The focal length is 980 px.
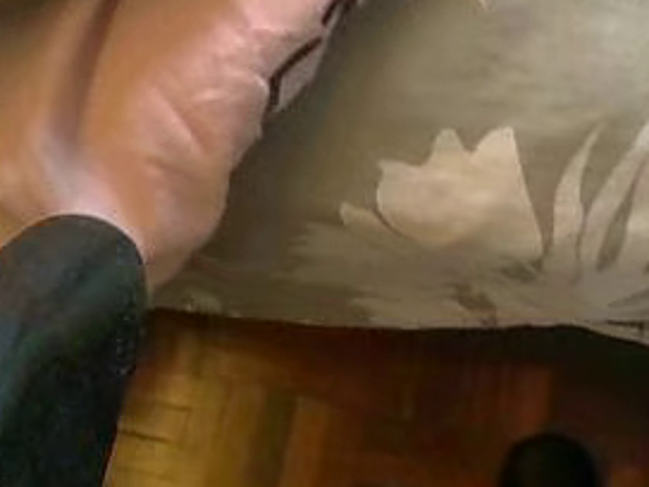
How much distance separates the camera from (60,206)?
0.902 ft

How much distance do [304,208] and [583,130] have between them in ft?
0.31

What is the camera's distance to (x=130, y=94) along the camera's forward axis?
0.870 feet

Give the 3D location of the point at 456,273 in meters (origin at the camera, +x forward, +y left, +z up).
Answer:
(0.330, -0.046, -0.011)

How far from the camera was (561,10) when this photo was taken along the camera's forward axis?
0.930 feet

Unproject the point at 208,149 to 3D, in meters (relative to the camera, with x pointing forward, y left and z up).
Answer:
(0.268, 0.032, 0.026)

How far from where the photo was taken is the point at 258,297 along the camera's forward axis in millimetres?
386

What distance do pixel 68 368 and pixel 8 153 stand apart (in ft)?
0.70

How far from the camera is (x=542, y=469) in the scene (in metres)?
0.67

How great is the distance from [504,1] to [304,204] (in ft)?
0.30

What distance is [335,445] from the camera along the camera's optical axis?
0.70m

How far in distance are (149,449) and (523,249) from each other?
0.48m

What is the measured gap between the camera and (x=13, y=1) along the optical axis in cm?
26.6

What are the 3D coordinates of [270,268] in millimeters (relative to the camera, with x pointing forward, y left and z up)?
(358, 20, -9)

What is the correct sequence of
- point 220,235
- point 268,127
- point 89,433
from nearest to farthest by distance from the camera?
point 89,433
point 268,127
point 220,235

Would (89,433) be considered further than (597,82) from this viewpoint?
No

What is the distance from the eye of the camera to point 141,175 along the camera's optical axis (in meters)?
0.27

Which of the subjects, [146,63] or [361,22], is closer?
[146,63]

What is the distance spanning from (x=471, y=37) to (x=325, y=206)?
0.240ft

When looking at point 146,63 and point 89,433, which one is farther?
point 146,63

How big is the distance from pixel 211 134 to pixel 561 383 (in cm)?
47.8

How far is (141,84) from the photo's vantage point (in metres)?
0.26

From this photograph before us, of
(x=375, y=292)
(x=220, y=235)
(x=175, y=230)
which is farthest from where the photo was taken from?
(x=375, y=292)
